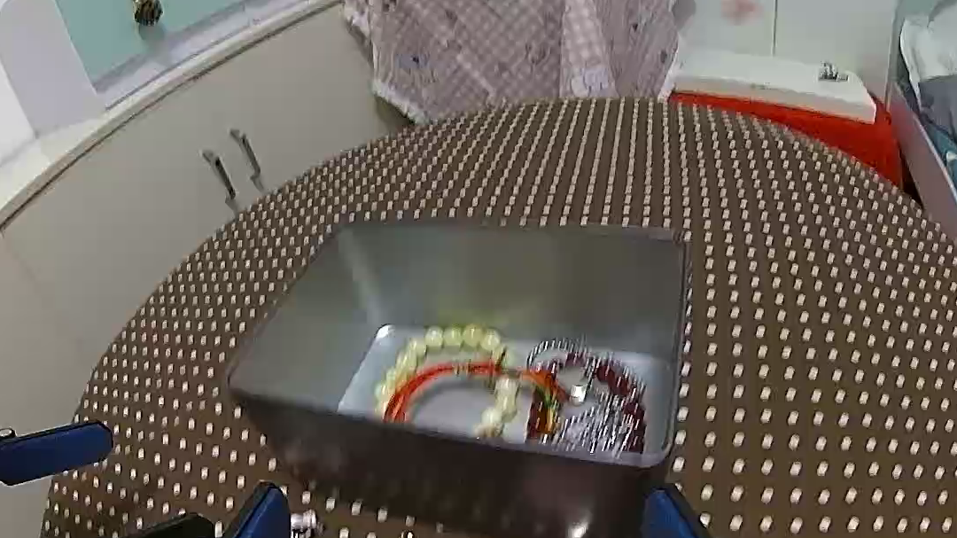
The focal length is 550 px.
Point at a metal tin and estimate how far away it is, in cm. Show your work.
Pixel: (610, 288)
Edge pixels: (433, 521), (479, 226)
Apparent size = sqrt((479 - 433)^2 + (521 - 226)^2) = 299 px
Physical size: about 10.9 cm
Distance = focal length * physical size / apparent size = 550 * 10.9 / 299 = 20.1 cm
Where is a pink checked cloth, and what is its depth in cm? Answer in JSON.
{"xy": [468, 12], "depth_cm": 90.0}
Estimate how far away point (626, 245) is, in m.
0.19
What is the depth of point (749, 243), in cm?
26.3
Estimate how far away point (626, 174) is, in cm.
32.7
